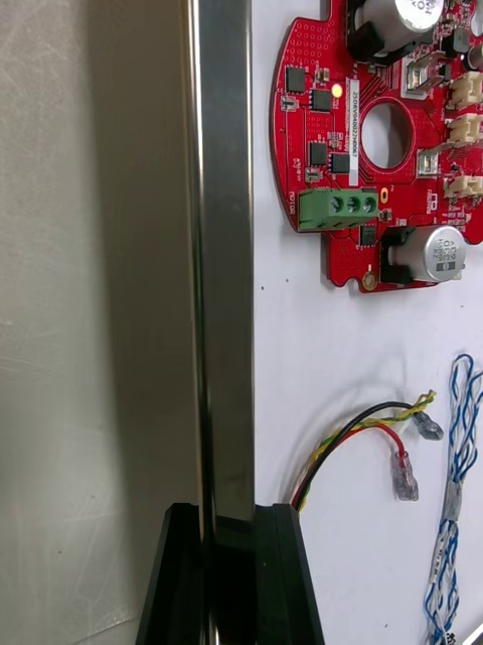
From where the picture was taken, the board seen at x=322, y=100 is about 0.121 metres away.
The z-distance from the camera to the spot at pixel x=17, y=308 is 0.092 metres.
From the lens, the spot at pixel x=91, y=190 is about 0.096 metres away.
The picture puts the spot at pixel x=378, y=575 at a depth of 0.183 metres.
Of the spot at pixel x=388, y=209 and the spot at pixel x=368, y=491, the more distant from the viewpoint is the spot at pixel x=368, y=491.
distance from the board seen at x=322, y=100 to the spot at pixel x=278, y=443 is roughly 0.113 metres
